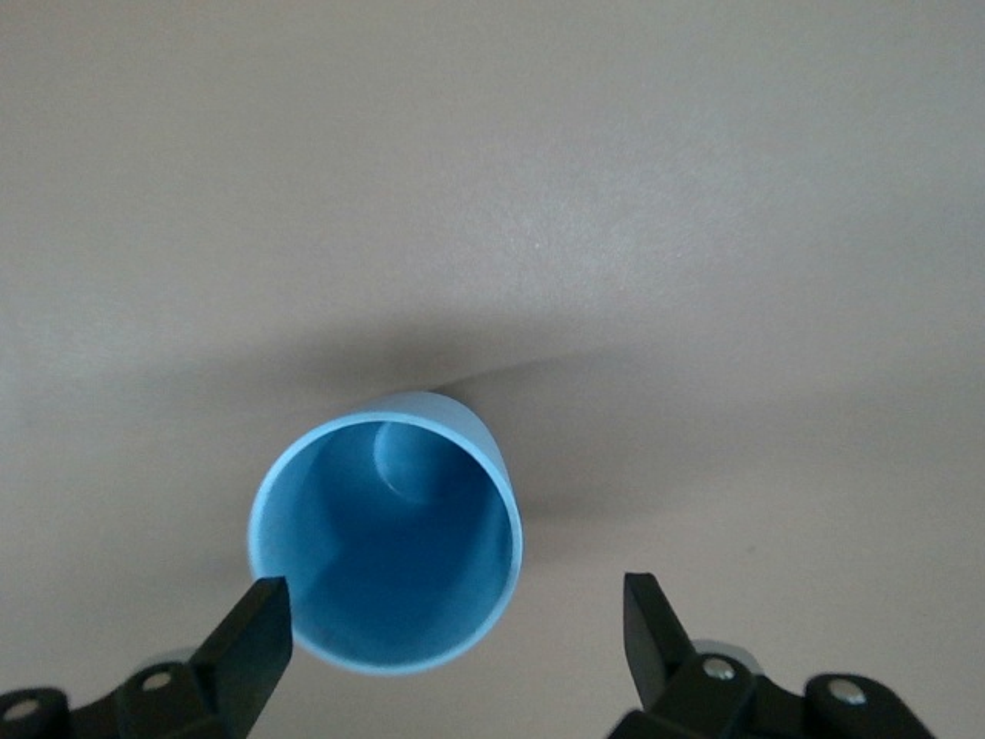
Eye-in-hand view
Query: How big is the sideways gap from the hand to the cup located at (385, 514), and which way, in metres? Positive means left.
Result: 0.037
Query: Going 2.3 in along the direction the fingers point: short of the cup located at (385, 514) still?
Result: Yep
